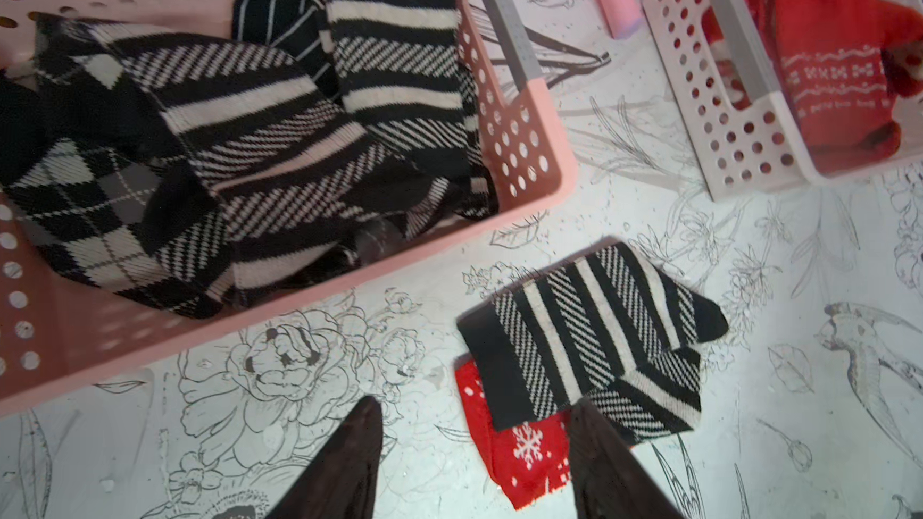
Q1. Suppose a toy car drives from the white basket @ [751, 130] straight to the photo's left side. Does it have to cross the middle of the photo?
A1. yes

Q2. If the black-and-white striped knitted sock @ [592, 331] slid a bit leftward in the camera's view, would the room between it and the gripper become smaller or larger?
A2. smaller

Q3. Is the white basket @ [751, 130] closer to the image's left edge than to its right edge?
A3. no

